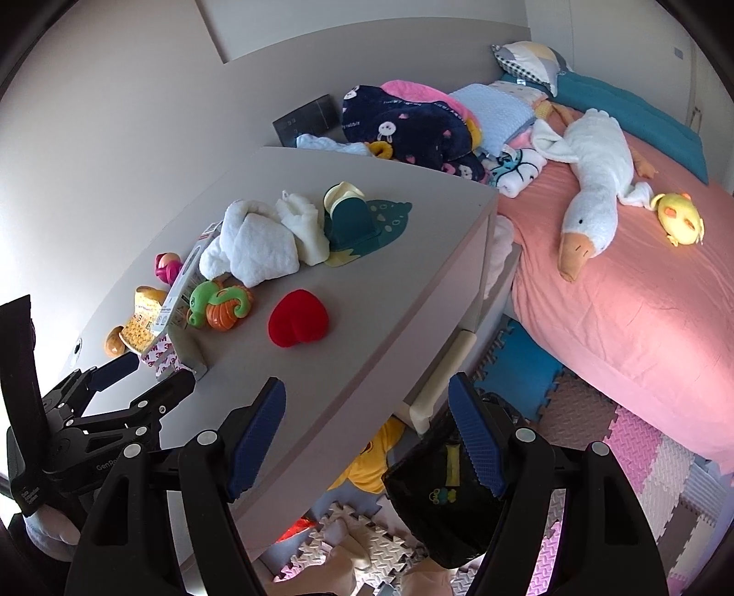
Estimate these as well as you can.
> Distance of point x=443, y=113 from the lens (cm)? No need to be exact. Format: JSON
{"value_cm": 44}
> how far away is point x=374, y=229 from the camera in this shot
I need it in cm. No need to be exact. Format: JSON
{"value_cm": 26}
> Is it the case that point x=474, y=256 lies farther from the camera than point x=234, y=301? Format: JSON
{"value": true}
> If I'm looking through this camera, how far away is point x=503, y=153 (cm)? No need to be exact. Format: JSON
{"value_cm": 60}
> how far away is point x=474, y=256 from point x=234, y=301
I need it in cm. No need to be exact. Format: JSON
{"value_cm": 25}
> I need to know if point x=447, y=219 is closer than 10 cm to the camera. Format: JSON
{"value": false}
